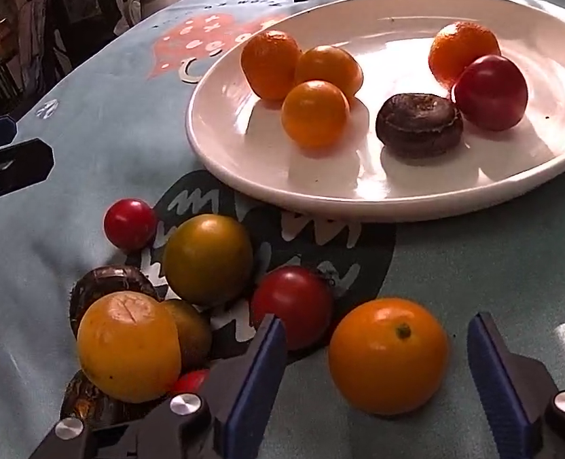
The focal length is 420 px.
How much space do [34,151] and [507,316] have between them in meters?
0.201

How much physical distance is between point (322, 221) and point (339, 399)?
0.250 ft

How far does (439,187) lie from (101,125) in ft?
0.969

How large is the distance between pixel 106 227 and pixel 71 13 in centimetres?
183.2

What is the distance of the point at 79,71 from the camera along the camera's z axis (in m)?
0.462

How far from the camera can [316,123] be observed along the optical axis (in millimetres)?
202

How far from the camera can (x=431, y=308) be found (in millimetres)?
145

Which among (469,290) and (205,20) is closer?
(469,290)

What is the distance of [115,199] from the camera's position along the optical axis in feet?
0.858

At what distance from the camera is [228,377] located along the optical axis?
0.094 m

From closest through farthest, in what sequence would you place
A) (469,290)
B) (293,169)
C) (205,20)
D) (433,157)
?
1. (469,290)
2. (433,157)
3. (293,169)
4. (205,20)

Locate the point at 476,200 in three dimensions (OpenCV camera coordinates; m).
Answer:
(0.067, -0.010, 0.134)

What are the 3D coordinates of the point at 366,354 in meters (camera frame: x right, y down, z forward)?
(0.022, 0.035, 0.112)

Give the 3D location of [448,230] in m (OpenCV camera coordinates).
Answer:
(0.067, 0.001, 0.161)

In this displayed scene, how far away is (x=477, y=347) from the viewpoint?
98mm

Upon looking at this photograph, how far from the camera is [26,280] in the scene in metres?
0.240

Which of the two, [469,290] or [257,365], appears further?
[469,290]

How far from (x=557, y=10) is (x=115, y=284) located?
1.349ft

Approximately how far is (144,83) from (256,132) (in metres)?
0.190

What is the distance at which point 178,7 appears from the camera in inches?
21.41

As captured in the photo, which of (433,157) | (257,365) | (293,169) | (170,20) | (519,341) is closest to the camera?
(257,365)

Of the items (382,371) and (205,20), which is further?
(205,20)

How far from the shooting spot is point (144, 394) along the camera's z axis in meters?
0.125
